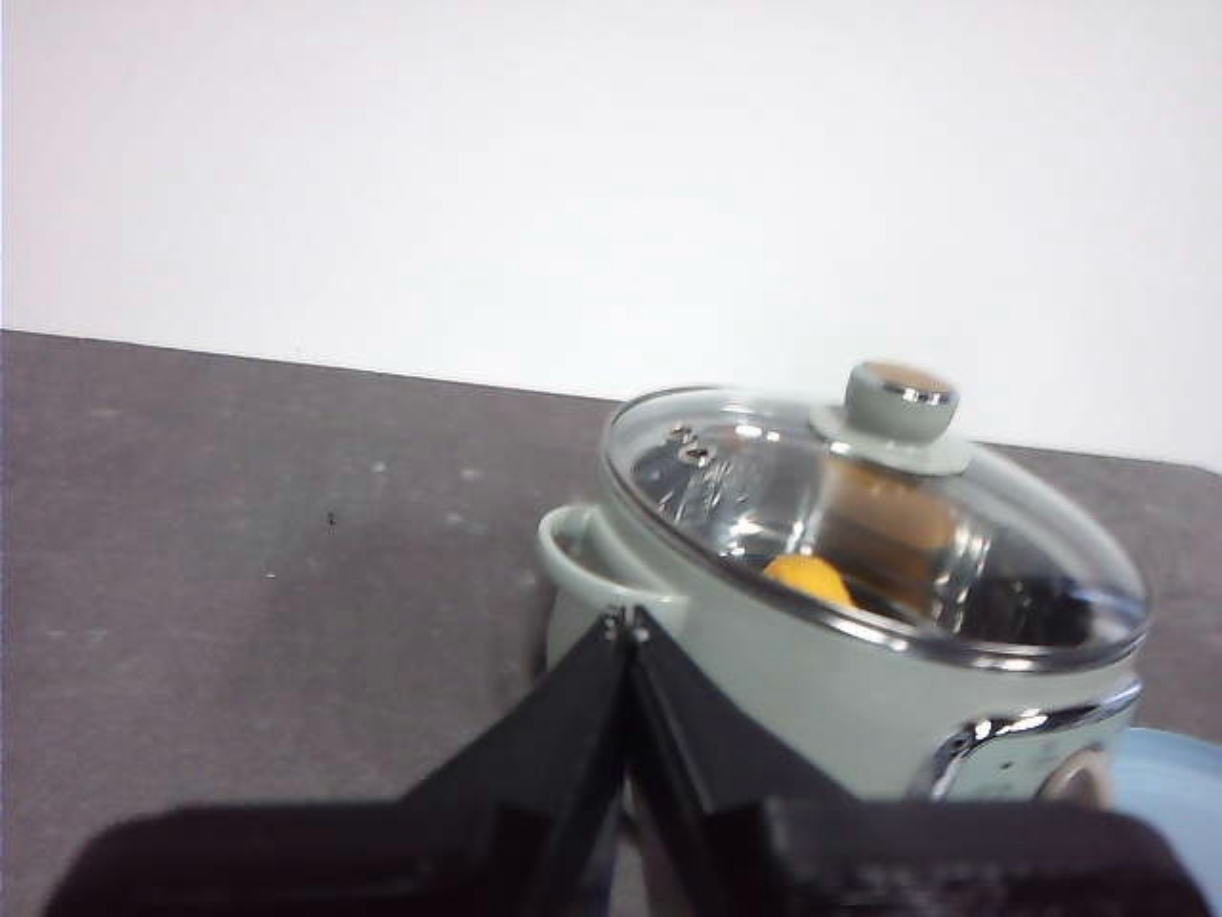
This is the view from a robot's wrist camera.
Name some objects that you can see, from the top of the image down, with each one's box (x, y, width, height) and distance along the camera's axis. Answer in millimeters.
glass pot lid: [603, 363, 545, 308]; 284 mm
yellow object: [764, 554, 89, 52]; 415 mm
blue plate: [1113, 728, 109, 187]; 454 mm

